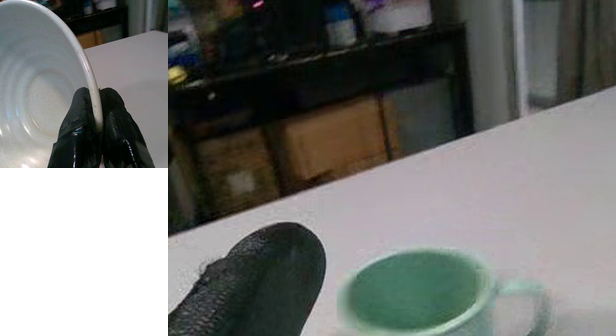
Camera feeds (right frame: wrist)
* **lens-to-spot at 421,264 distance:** 30.8cm
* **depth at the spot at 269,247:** 8.4cm
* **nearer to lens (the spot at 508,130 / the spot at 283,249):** the spot at 283,249
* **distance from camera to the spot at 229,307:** 6.9cm
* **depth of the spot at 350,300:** 28.4cm
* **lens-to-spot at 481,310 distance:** 25.7cm
